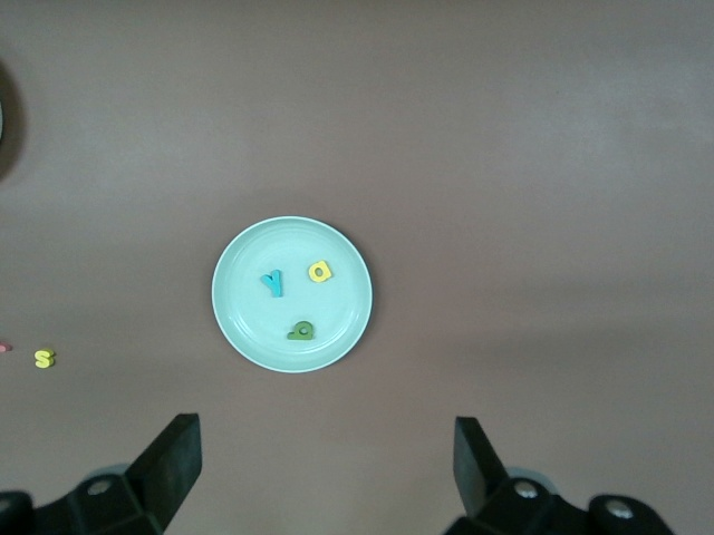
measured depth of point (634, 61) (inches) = 19.9
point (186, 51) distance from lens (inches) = 20.2
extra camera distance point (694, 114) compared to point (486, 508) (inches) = 16.3
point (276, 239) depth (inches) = 21.3
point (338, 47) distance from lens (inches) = 20.1
